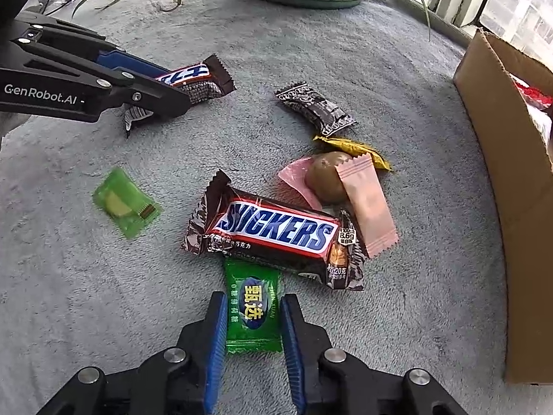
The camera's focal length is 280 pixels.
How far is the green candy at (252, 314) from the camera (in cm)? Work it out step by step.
Actual size ≈ 3.9 cm
Endpoints: (251, 263), (254, 351)
Size in pixels = √((254 − 251)² + (351 − 263)²) = 88 px
Distance = focal length × actual size ÷ size in pixels = 280 × 3.9 ÷ 88 = 12.4 cm
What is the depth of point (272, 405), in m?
0.110
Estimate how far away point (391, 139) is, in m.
0.156
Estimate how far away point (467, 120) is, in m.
0.162
